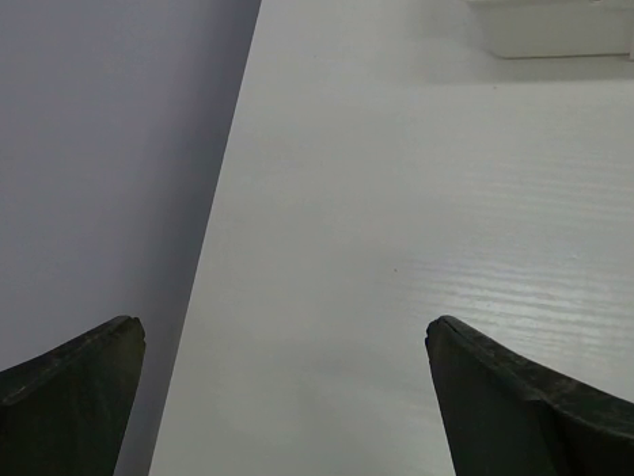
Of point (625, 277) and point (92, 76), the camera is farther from point (92, 76).
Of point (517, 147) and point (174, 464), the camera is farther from point (174, 464).
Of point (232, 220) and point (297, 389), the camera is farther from point (232, 220).
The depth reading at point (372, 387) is 0.259 m.
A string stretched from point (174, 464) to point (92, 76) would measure 0.221 m.
